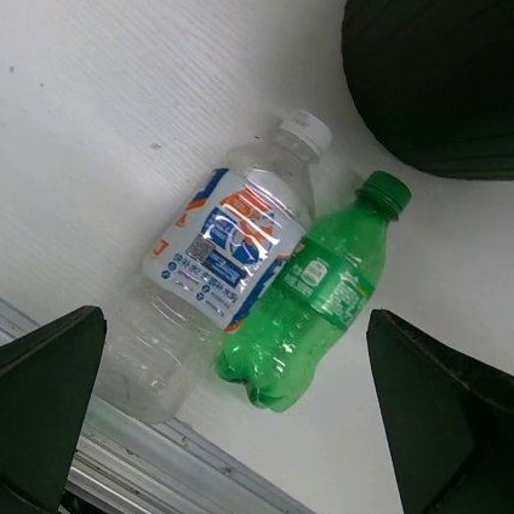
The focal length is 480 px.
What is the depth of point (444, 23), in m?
0.202
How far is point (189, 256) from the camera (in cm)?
25.0
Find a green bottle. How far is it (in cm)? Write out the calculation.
Position in the image: (330, 275)
Endpoints: (247, 389), (403, 184)
Size in the image = sqrt((403 - 247)^2 + (389 - 184)^2) = 258 px
Physical size ≈ 15.7 cm
Distance from the camera = focal length * physical size / size in the image = 480 * 15.7 / 258 = 29.2 cm
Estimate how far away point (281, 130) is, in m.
0.278
